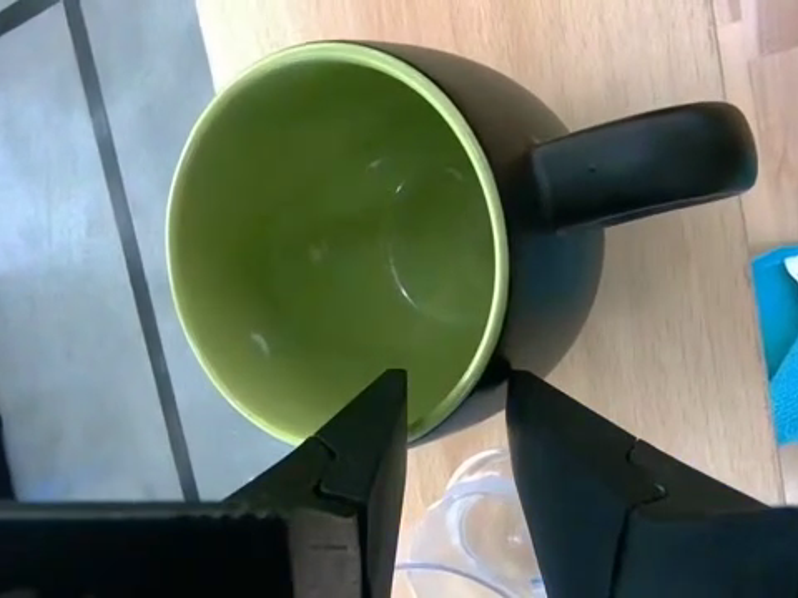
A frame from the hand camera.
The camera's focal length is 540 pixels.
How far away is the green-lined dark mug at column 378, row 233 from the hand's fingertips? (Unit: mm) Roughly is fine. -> 70 mm
